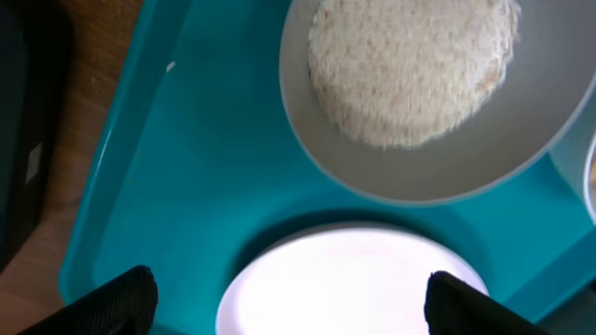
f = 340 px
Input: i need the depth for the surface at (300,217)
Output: Approx. 8.5 in
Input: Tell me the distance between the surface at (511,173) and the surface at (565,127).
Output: Approx. 1.0 in
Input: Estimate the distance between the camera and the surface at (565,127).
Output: Approx. 5.3 in
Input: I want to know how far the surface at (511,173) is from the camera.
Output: Approx. 5.7 in
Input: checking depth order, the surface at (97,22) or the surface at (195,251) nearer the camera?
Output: The surface at (97,22)
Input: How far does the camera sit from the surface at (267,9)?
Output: Approx. 6.4 in
